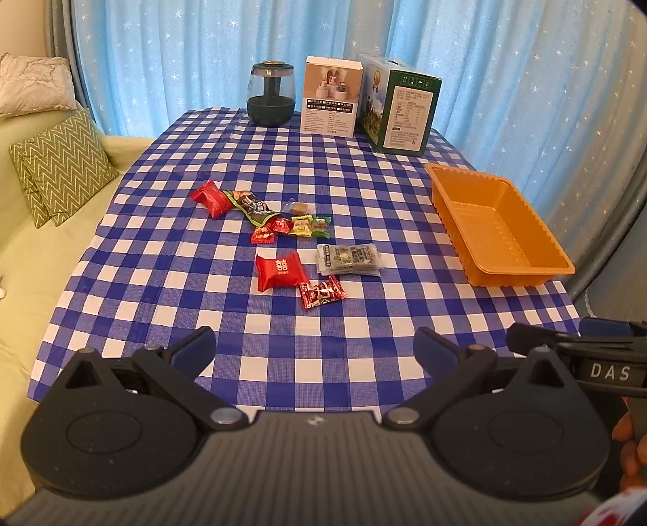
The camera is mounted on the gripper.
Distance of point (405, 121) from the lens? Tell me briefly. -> The distance from the camera to point (405, 121) is 60.9 centimetres.
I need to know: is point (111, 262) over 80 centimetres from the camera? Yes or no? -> No
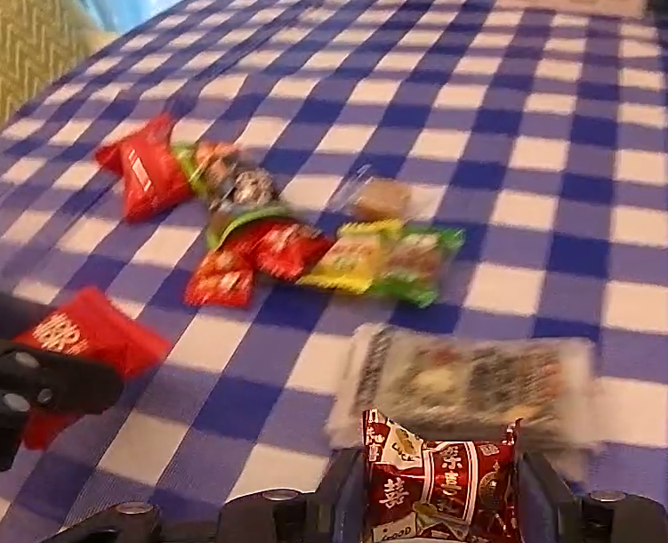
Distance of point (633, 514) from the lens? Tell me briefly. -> The distance from the camera to point (633, 514) is 8.1 centimetres.
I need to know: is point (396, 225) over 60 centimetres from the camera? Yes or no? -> No
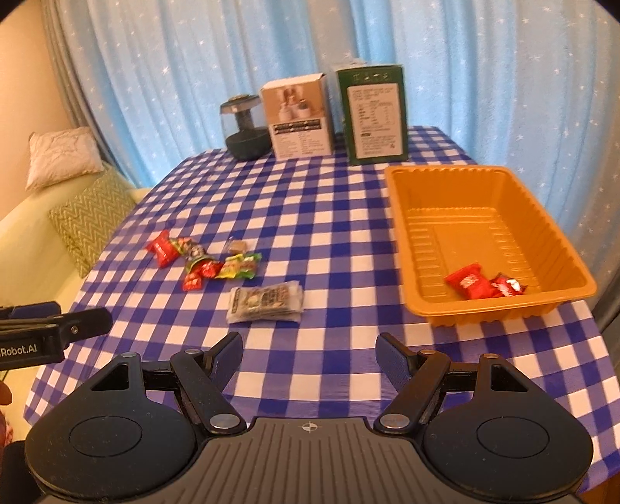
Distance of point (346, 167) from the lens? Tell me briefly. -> The distance from the camera to point (346, 167) is 56.8 centimetres.
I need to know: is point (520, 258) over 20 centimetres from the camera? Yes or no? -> Yes
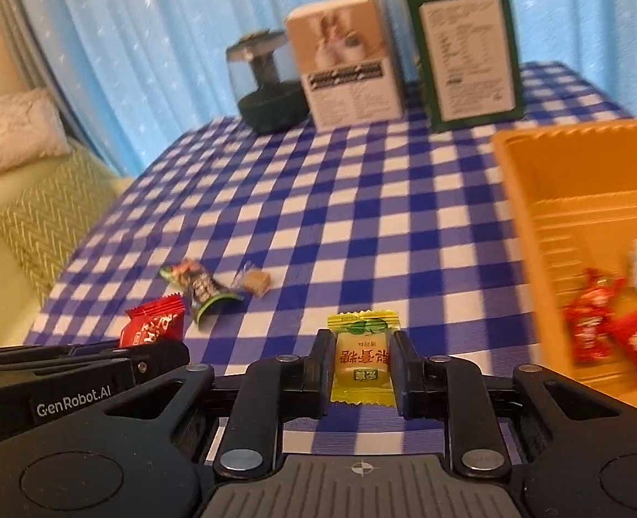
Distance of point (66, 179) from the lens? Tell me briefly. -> The distance from the camera to point (66, 179) is 116.4 centimetres.
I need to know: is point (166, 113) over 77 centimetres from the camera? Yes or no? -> Yes
